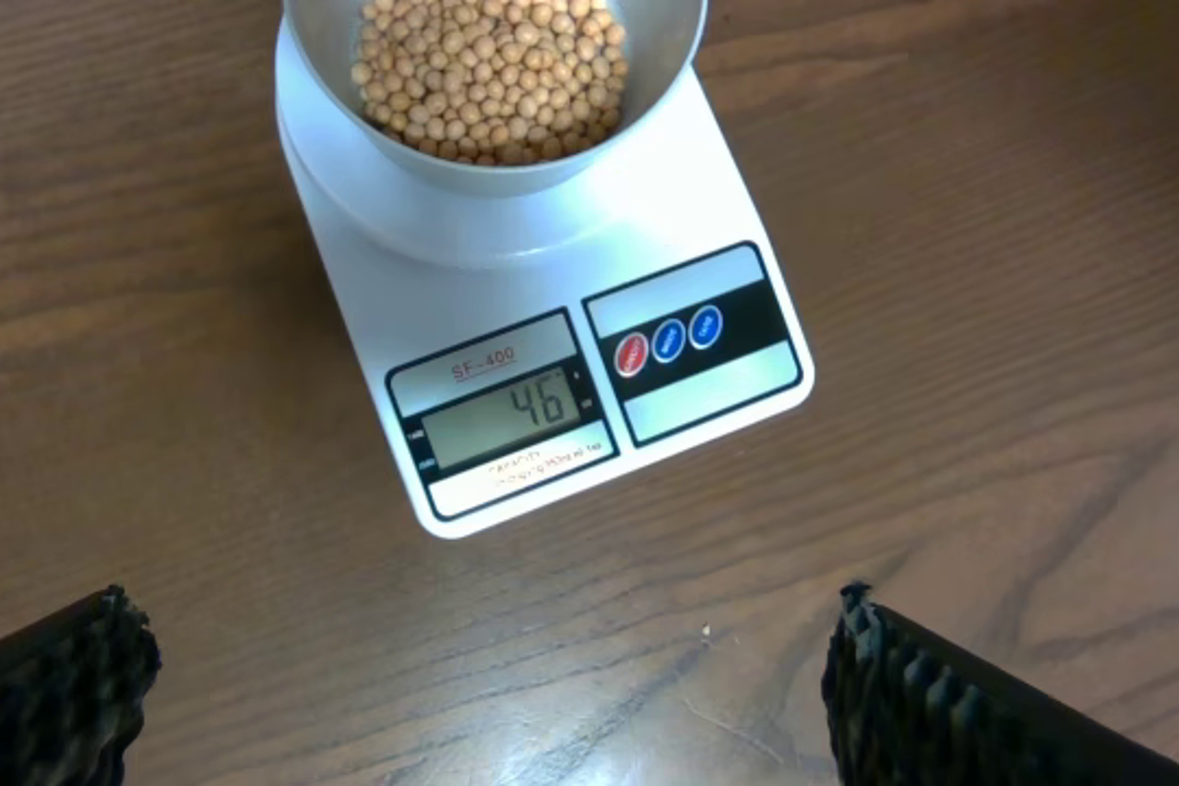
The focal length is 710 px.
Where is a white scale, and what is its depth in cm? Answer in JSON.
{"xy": [553, 374], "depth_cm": 25.1}
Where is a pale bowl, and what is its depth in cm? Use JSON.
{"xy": [490, 186], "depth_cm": 20.6}
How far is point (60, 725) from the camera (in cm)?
7.8
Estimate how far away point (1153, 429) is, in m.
0.28
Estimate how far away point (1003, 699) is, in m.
0.07
